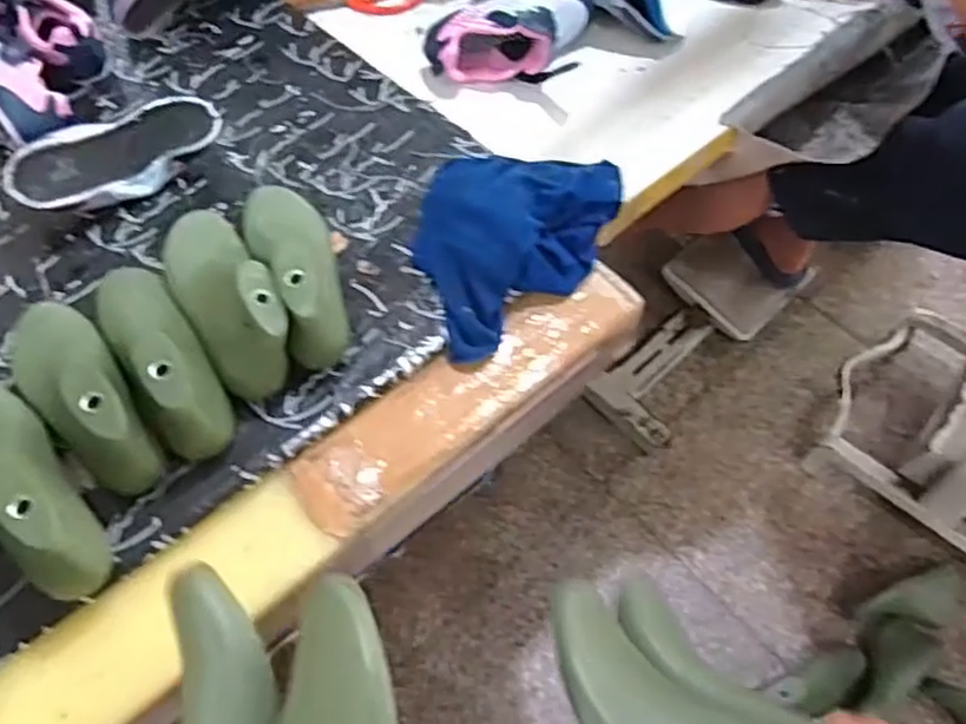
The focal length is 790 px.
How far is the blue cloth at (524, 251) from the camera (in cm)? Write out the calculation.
Edges: (420, 206), (621, 206)
True size ≈ 18.6 cm
Size in the image = 621 − 420 = 201 px
Distance = focal length × true size / size in the image = 790 × 18.6 / 201 = 73.1 cm
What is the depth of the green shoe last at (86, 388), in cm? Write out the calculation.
Edges: (22, 314), (156, 483)
True size ≈ 17.0 cm
Size in the image = √((156 − 22)² + (483 − 314)²) = 216 px
Distance = focal length × true size / size in the image = 790 × 17.0 / 216 = 62.2 cm
